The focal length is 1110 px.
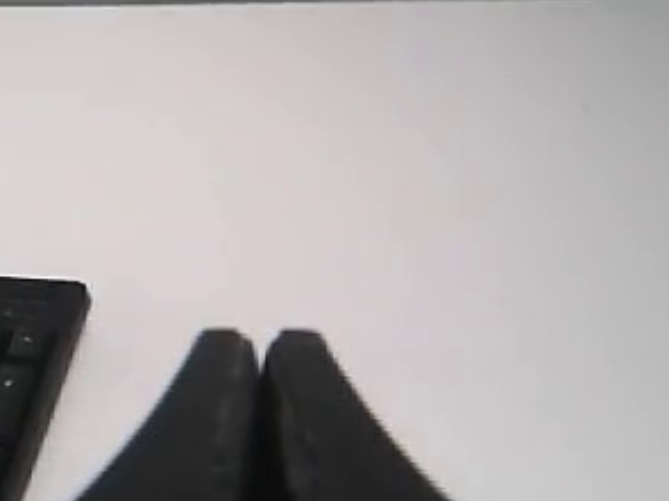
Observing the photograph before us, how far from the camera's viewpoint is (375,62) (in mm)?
641

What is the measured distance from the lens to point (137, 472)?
0.279 ft

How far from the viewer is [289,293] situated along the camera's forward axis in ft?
1.63

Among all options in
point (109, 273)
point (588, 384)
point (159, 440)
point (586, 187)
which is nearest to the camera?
point (159, 440)

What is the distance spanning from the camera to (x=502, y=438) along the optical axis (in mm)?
435

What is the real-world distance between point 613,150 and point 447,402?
18.9 centimetres

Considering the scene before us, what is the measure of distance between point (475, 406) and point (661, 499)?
73 mm

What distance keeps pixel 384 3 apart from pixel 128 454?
628 mm

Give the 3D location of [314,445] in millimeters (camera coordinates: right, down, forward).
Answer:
(-2, 15, 91)

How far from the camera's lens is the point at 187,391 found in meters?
0.10

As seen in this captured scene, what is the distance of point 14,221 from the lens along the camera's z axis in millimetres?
541

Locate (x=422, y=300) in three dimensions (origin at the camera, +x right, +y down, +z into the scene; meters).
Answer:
(0.038, 0.021, 0.493)

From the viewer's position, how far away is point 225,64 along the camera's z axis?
2.114 feet

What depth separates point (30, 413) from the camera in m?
0.42

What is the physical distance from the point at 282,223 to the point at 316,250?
2.6 centimetres

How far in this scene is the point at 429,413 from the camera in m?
0.45

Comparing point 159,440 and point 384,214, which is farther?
point 384,214

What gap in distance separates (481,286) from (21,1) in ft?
2.03

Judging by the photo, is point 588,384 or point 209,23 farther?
point 209,23

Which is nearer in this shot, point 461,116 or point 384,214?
point 384,214

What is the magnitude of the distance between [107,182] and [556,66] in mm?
259

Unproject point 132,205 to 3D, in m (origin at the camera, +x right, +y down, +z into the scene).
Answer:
(-0.100, -0.022, 0.547)

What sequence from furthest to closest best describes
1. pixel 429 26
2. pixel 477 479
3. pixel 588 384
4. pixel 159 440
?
pixel 429 26 > pixel 588 384 > pixel 477 479 > pixel 159 440
